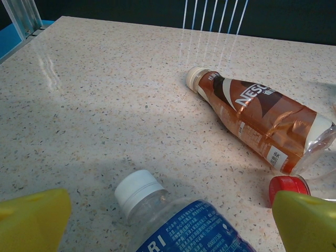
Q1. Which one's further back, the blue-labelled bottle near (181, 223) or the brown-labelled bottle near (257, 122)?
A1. the brown-labelled bottle

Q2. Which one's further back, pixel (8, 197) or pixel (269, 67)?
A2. pixel (269, 67)

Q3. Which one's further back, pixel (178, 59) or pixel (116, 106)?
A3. pixel (178, 59)

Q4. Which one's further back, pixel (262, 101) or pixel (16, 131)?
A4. pixel (16, 131)

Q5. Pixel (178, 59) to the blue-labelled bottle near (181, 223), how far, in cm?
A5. 27.4 cm

